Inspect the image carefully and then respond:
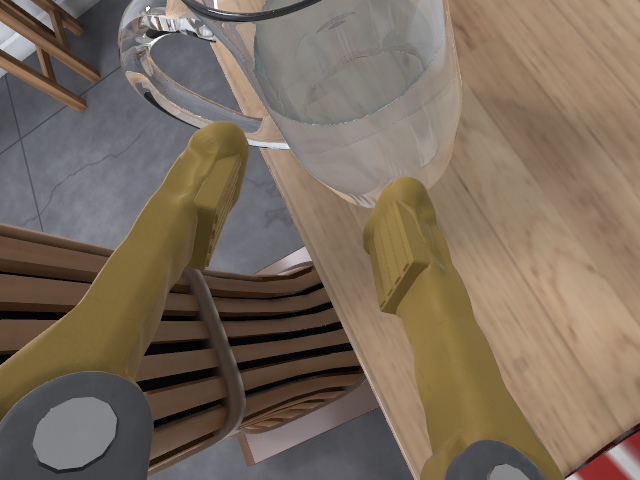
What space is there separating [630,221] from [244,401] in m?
0.449

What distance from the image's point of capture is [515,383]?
269 mm

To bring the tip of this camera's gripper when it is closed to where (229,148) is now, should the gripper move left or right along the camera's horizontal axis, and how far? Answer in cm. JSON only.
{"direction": "left", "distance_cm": 2.2}

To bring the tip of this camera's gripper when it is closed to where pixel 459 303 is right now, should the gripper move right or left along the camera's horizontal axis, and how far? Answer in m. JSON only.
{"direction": "right", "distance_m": 0.038}

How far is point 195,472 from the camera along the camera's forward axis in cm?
124.3

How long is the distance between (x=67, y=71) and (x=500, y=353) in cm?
209.7

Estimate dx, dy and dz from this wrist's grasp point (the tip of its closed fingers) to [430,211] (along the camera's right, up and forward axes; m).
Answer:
(0.038, -0.007, -0.008)

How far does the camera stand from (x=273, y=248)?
1.305m

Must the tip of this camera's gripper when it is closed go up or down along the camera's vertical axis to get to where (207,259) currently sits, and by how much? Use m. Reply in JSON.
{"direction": "down", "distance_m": 0.021}

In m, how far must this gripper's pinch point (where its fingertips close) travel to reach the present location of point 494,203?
0.206

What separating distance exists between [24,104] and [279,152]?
201.7 centimetres

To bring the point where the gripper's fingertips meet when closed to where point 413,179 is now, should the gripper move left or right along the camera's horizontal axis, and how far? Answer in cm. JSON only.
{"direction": "right", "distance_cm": 3.3}

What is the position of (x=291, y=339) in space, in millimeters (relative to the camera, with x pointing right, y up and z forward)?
(-52, -182, 741)

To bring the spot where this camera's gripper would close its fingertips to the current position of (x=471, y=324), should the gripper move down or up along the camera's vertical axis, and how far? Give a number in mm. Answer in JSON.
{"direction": "down", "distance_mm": 36}

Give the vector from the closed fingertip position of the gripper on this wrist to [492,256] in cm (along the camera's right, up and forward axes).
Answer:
(12.6, -2.8, 15.3)

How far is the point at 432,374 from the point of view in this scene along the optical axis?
92 mm

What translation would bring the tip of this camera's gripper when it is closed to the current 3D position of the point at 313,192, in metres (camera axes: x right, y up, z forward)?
(-0.002, 0.024, 0.205)

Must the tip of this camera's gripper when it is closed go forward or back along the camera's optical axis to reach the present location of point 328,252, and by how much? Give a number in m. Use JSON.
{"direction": "forward", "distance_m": 0.191}

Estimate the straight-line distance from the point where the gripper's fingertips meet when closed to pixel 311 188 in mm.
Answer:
208

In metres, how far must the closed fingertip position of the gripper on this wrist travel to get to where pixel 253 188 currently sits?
1.265
